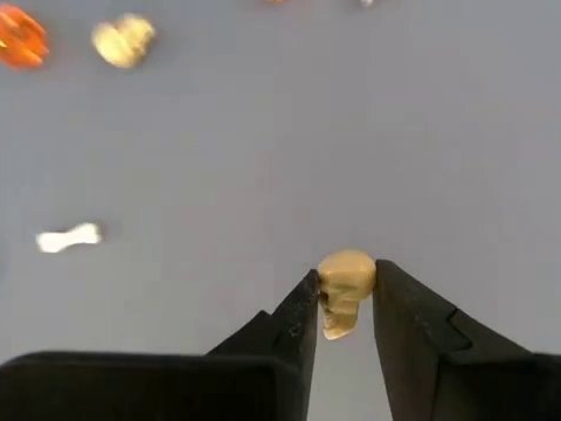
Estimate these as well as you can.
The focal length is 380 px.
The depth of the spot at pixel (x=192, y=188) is 17.2 cm.
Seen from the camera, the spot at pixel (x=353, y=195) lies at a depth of 16.7 cm.
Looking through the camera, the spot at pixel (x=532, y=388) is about 3.7 cm away.
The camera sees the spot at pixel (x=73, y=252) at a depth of 17.6 cm.
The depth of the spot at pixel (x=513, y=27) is 16.1 cm.
